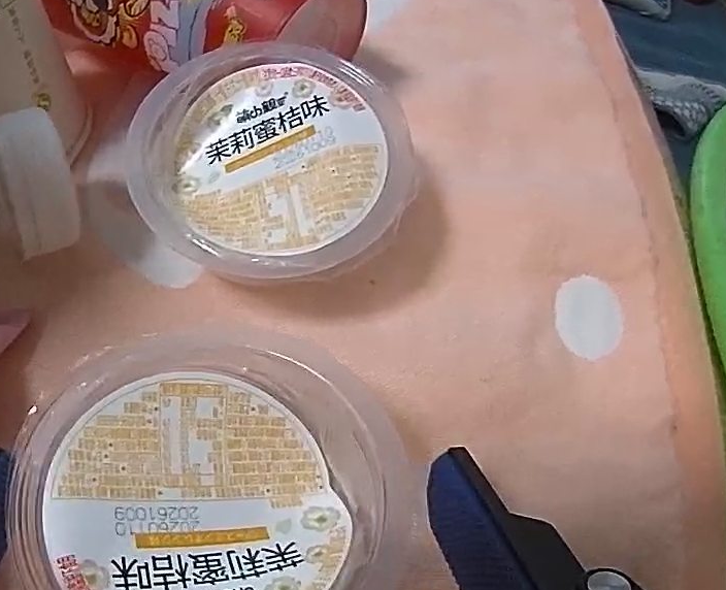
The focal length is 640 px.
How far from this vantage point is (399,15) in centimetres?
25.3

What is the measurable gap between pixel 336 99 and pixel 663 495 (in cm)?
12.6

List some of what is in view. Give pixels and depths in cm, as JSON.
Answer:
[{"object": "jelly cup", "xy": [207, 515], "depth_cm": 10.8}]

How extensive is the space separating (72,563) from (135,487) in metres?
0.019

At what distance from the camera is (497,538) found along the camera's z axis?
9.0 centimetres

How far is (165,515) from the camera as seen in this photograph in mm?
105

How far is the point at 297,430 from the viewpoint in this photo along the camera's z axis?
119 mm

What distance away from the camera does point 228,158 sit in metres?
0.154

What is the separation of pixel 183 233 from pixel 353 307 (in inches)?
1.90

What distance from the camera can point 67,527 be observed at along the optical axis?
0.310ft

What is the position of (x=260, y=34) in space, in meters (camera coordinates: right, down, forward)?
(-0.026, -0.071, 0.161)

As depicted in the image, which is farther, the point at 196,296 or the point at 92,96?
the point at 92,96

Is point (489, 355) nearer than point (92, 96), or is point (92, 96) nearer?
point (489, 355)

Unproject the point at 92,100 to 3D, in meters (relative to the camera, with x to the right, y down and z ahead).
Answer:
(-0.097, -0.072, 0.210)

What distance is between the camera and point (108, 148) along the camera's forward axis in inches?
7.69

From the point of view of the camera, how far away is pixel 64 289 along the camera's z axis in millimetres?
160

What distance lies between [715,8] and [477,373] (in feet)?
3.826

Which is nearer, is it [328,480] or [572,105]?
[328,480]
